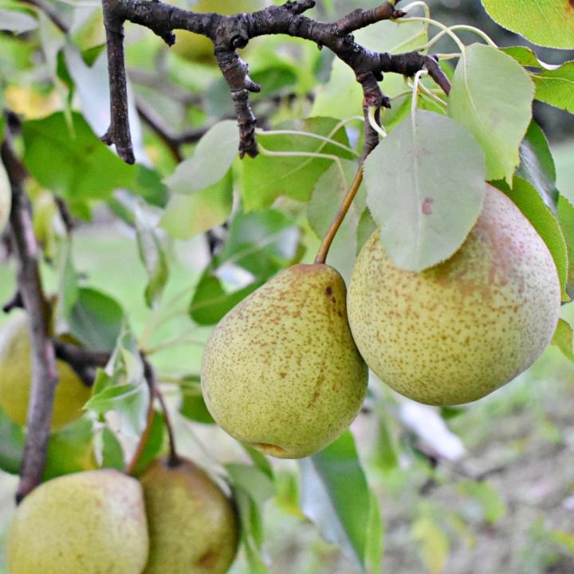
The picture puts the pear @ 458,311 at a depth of four hundred eight millimetres.
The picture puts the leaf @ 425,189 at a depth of four hundred ten millimetres.
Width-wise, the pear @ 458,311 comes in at sixty-nine millimetres.
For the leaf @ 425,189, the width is thirty-eight millimetres.
